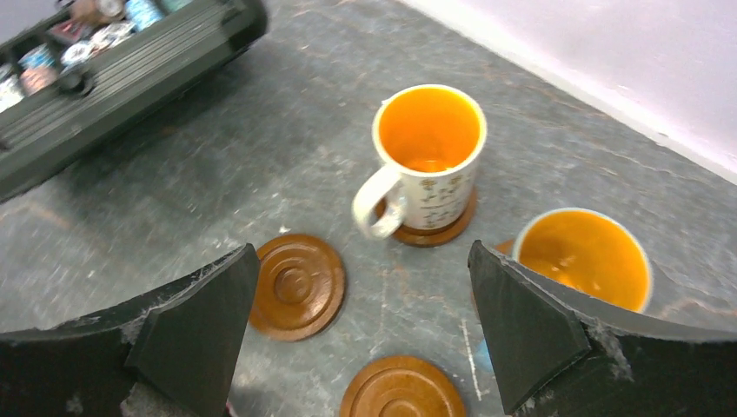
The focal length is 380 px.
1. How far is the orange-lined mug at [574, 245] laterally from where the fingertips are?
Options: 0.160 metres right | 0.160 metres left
0.160 metres right
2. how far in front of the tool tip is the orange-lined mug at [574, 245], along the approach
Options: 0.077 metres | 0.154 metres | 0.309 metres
0.077 metres
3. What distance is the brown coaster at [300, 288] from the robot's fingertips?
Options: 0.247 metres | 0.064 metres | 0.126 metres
0.247 metres
